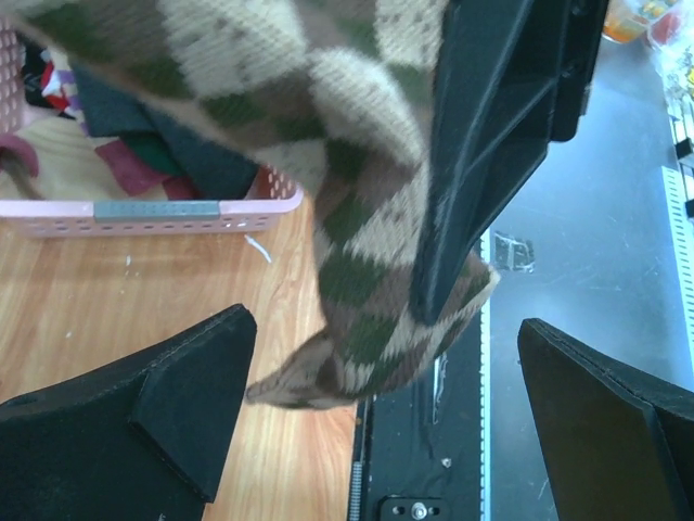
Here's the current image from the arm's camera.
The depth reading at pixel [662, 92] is 77.5 cm.
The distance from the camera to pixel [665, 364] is 58.0 cm.
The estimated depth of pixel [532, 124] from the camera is 14.1 cm.
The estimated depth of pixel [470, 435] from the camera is 44.9 cm.
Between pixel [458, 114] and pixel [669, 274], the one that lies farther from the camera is pixel [669, 274].
